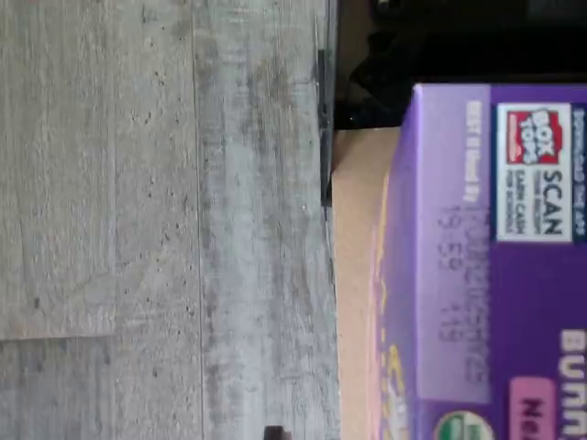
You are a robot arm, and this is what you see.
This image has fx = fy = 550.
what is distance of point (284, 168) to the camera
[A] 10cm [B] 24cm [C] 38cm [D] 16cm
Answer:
C
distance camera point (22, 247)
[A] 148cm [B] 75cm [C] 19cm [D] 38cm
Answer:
D
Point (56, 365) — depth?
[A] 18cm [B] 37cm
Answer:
B
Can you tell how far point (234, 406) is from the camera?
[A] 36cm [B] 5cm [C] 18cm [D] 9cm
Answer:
A
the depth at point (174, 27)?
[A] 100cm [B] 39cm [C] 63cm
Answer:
B
